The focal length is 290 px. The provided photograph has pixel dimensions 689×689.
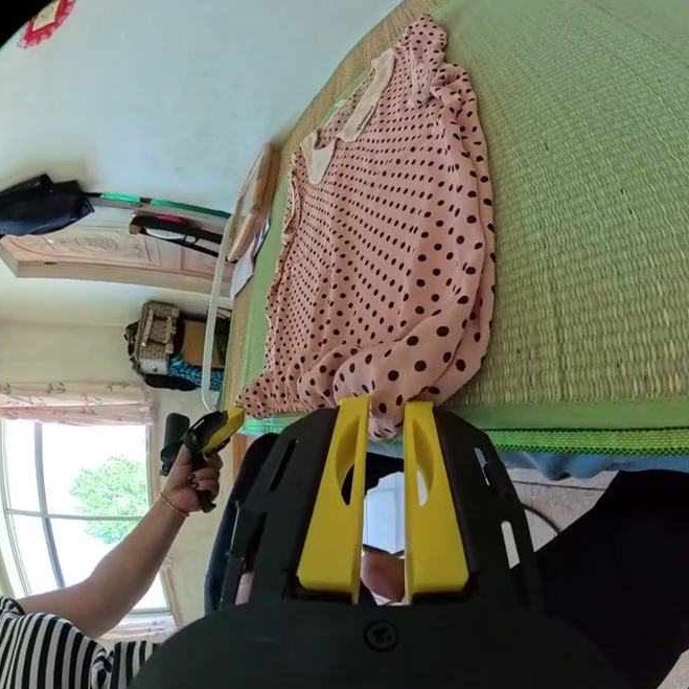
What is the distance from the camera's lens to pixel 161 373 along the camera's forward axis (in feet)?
7.94

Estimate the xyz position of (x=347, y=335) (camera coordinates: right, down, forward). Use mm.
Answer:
(3, -11, 335)

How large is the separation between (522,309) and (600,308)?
5.2 cm

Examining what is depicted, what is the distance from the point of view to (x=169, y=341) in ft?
7.30

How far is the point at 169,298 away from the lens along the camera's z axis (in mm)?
2237

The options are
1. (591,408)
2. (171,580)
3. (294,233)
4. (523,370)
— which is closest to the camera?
(591,408)

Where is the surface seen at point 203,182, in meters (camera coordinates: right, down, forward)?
(-0.659, -0.773, 1.213)

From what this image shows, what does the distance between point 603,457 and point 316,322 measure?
35.3 cm

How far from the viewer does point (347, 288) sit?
1.178ft

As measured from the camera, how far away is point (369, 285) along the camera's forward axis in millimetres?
325

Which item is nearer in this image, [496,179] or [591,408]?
[591,408]

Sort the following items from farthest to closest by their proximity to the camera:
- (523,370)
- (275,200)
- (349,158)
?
1. (275,200)
2. (349,158)
3. (523,370)

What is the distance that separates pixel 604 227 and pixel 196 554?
12.052ft

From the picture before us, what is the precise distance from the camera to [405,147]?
0.31 m

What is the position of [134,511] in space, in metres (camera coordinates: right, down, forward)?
(-2.305, 1.581, 2.328)

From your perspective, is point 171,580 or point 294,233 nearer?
point 294,233

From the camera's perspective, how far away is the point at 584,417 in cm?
11.6

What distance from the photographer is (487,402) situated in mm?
175

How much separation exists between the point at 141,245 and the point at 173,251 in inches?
8.49

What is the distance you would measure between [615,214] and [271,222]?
0.94 metres

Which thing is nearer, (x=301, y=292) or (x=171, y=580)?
(x=301, y=292)

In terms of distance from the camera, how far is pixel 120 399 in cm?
239.8

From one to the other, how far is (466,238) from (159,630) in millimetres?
3949
